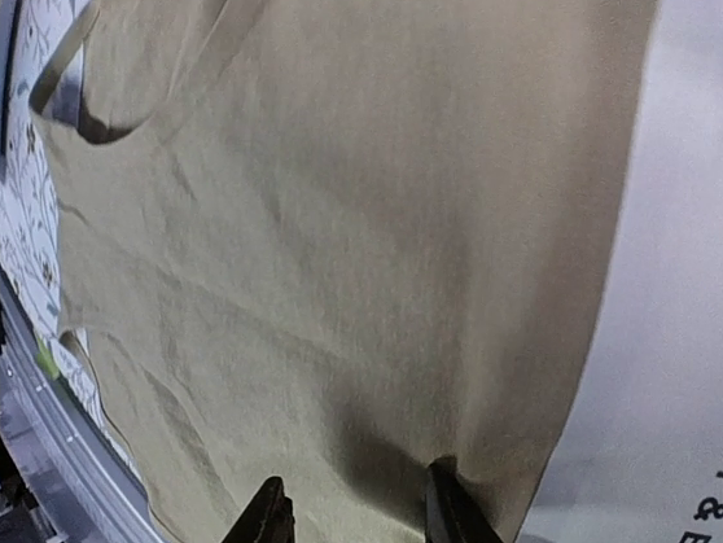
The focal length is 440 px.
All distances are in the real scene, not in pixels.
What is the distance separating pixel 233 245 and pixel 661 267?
0.317 ft

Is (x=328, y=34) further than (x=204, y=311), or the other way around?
(x=204, y=311)

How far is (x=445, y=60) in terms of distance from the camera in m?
0.072

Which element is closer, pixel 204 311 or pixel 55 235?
pixel 204 311

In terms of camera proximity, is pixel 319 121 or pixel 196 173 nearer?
pixel 319 121

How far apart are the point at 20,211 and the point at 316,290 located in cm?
23.9

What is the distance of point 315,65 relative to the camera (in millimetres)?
86

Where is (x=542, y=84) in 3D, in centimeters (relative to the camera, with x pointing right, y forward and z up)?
(3.0, 6.5, 3.1)

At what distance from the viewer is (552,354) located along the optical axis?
75 mm

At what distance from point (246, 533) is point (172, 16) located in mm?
132

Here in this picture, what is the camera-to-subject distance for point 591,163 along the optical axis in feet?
0.209

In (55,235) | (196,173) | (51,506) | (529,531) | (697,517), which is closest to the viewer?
(697,517)

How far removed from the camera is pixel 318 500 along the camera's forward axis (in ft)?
0.386

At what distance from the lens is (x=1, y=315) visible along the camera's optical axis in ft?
1.034

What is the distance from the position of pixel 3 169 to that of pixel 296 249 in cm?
27.4

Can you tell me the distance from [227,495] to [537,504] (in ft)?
0.375

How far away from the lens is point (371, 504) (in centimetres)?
10.7

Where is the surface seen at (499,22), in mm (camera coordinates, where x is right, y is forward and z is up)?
(24, 65, 43)

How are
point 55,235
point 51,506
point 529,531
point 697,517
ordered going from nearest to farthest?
point 697,517 → point 529,531 → point 55,235 → point 51,506

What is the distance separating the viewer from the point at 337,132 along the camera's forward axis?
87 millimetres

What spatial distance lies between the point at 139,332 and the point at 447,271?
12.3 centimetres

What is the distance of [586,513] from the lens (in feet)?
0.253

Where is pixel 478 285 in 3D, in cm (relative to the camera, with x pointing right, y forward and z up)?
(2.2, 8.0, -0.3)
